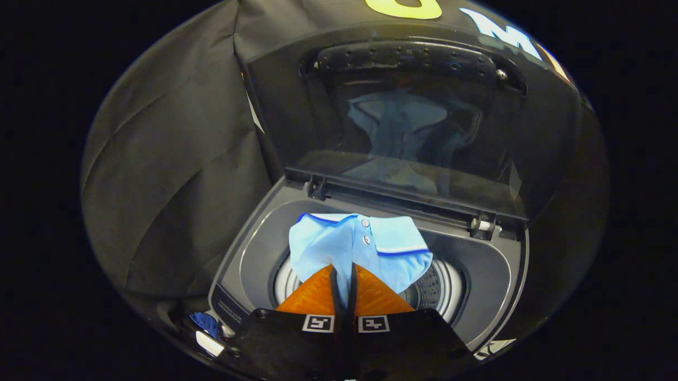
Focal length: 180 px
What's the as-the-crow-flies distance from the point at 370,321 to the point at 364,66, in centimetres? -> I get 19.8 centimetres.
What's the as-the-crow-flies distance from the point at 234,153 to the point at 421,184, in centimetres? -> I get 59.6 centimetres.
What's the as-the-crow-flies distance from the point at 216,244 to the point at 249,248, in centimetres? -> I get 50.7 centimetres.
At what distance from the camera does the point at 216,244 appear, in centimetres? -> Around 56.8 centimetres.
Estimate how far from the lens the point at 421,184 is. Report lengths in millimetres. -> About 197 millimetres.
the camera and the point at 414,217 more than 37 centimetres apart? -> nope
